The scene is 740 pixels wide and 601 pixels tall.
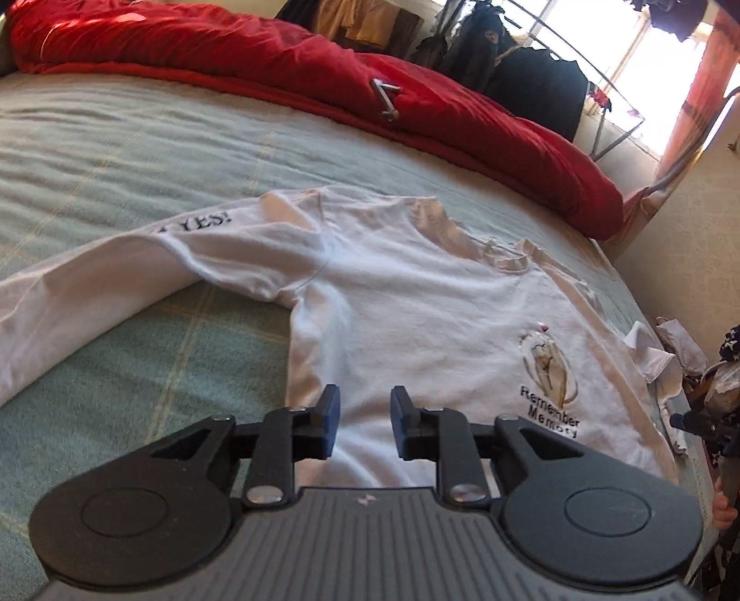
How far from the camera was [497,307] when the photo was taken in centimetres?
32.4

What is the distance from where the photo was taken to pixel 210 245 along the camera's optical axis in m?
0.199

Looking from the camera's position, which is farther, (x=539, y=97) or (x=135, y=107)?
(x=539, y=97)

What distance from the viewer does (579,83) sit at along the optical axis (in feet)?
4.040

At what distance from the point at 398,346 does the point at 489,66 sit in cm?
144.1

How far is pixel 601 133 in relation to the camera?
1.849m

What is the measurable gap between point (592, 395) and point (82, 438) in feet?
1.337

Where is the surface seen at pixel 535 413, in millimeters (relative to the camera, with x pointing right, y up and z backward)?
(135, -80, -243)

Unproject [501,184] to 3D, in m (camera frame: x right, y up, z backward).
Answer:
(0.306, 0.290, -0.700)

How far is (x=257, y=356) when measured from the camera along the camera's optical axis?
18.9 centimetres

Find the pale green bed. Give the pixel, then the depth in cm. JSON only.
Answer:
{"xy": [116, 153], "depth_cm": 25.9}

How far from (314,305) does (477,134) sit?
607 millimetres

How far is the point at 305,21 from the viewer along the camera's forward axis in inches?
45.41

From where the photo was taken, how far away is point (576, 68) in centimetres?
121.4

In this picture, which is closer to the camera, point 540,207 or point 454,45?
point 540,207

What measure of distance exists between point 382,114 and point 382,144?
79 millimetres

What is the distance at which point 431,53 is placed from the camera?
1.402 metres

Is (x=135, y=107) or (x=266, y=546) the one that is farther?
(x=135, y=107)
